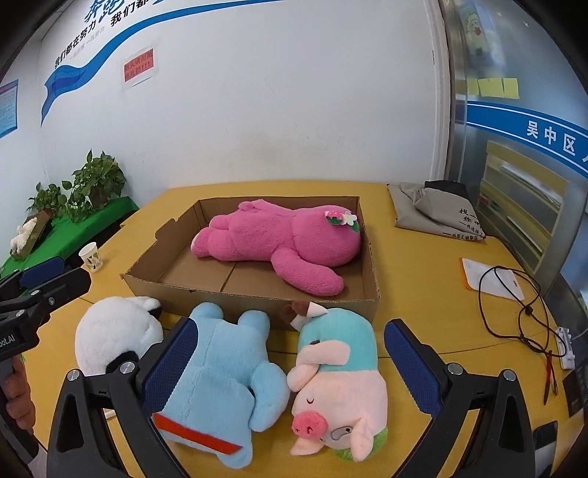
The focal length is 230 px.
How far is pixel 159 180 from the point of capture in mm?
1044

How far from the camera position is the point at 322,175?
0.936 m

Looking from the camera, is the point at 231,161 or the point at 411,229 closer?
the point at 411,229

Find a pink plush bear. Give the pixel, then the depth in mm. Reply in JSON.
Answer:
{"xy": [279, 239], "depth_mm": 424}

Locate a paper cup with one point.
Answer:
[91, 257]

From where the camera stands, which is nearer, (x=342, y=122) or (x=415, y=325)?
(x=415, y=325)

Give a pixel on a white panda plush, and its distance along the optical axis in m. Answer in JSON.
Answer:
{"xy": [114, 331], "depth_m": 0.205}

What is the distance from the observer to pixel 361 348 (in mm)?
217

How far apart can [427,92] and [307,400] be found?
1064 millimetres

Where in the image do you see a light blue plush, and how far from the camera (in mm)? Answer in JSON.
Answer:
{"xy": [224, 375], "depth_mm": 211}

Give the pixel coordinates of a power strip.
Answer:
(566, 348)

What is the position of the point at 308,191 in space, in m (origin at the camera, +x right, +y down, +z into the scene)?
(0.065, -0.240, 0.845)

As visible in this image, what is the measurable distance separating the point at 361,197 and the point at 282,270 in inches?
20.21

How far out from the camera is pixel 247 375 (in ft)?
0.730

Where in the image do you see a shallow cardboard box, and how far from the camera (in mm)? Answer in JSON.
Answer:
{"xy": [254, 300], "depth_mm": 302}

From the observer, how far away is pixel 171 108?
0.801 m

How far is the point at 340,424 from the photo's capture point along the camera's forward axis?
15.9cm

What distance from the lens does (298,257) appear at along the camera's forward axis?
0.419 metres

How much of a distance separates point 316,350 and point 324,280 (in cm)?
17.4

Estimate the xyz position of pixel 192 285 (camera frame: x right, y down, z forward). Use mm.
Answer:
(-207, 66, 434)

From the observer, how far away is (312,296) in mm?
394

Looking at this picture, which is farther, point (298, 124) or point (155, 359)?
point (298, 124)

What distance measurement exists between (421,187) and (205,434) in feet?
3.096
